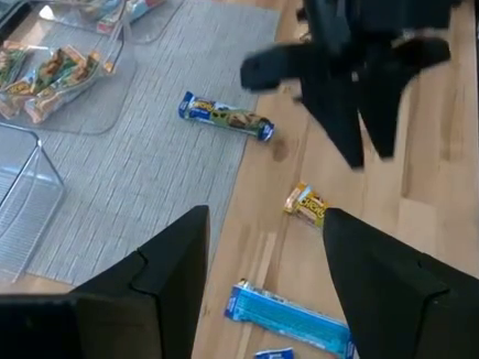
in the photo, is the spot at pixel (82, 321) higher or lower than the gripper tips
Lower.
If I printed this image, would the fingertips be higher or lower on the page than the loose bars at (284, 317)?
Higher.
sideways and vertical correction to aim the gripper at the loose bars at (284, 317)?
Right 3.4 cm; down 21.1 cm.
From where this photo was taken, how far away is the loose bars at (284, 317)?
35.6 cm.
